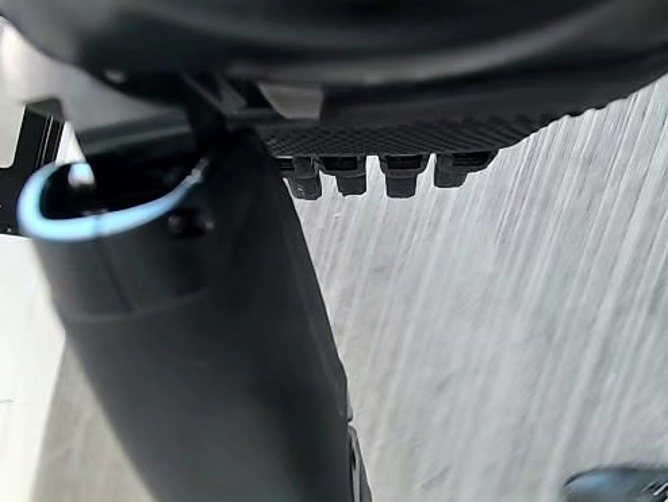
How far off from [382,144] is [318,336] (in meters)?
0.043

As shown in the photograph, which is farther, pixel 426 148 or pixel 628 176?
pixel 628 176

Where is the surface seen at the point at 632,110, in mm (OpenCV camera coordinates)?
(403, -191, 527)

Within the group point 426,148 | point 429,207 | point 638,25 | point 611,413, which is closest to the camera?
point 638,25

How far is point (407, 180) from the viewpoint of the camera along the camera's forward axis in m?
0.120

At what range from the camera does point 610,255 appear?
0.518 m

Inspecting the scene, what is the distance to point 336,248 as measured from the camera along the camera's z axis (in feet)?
2.433

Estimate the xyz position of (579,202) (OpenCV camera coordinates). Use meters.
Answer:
(0.342, -0.069, 0.546)

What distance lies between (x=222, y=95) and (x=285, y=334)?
0.035m

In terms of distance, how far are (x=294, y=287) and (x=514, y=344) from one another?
1.916ft

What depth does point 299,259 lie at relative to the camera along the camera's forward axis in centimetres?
6.6

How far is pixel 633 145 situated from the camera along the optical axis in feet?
1.711

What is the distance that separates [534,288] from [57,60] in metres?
0.605

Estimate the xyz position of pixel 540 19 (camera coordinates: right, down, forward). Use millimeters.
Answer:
(23, -26, 46)

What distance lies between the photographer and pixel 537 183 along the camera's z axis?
578 millimetres

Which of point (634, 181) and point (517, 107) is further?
point (634, 181)

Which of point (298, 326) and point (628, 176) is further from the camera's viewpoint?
point (628, 176)

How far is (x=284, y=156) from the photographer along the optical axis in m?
0.091

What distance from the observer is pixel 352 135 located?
0.082 metres

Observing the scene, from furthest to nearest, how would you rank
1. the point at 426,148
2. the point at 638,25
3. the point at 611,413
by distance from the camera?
the point at 611,413
the point at 426,148
the point at 638,25

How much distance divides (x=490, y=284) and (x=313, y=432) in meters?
0.579

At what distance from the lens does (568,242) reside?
546mm

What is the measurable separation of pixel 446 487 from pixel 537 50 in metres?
0.680
